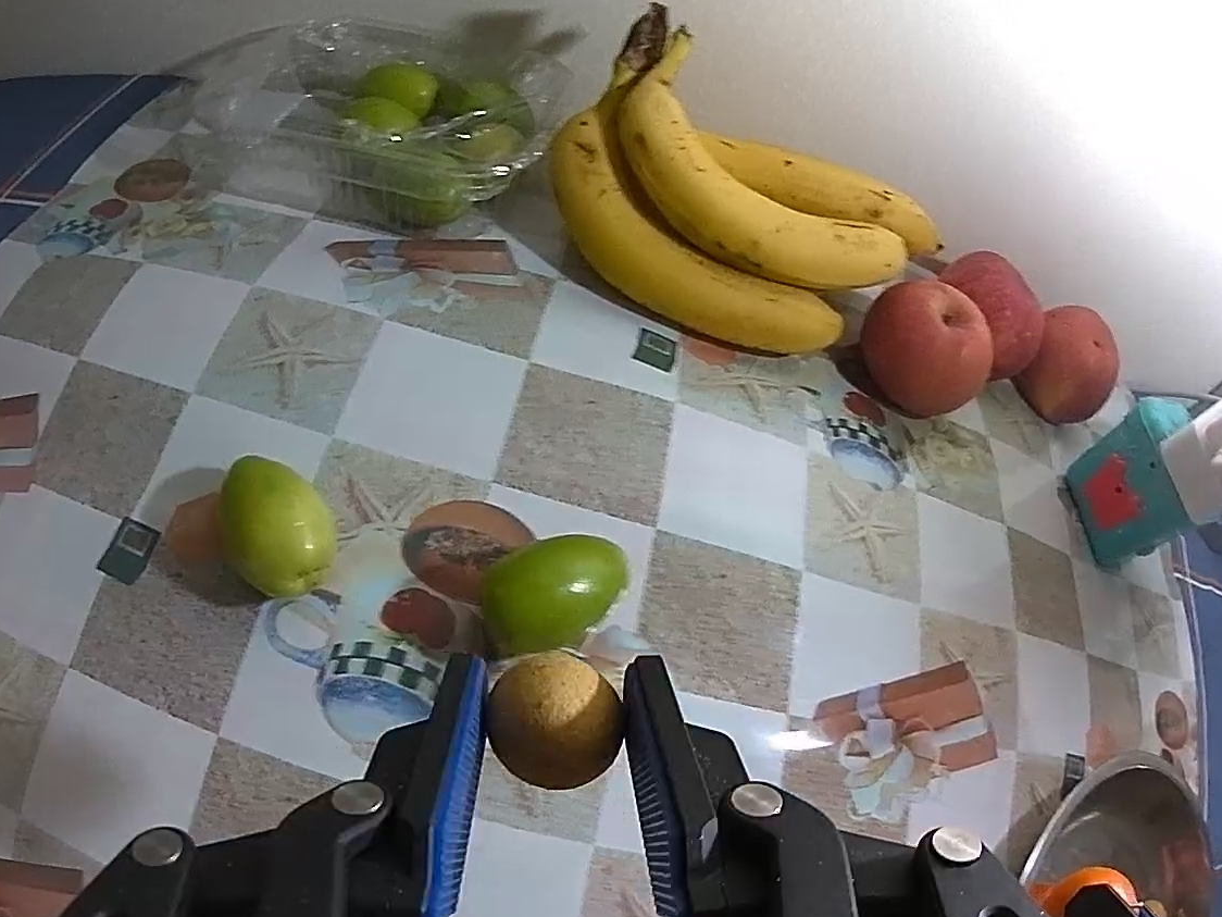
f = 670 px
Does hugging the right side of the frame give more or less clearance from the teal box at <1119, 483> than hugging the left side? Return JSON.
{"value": "less"}
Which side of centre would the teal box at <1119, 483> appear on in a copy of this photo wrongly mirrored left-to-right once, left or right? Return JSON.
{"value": "left"}
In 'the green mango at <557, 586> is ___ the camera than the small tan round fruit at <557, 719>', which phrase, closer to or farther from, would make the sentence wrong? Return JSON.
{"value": "closer to"}
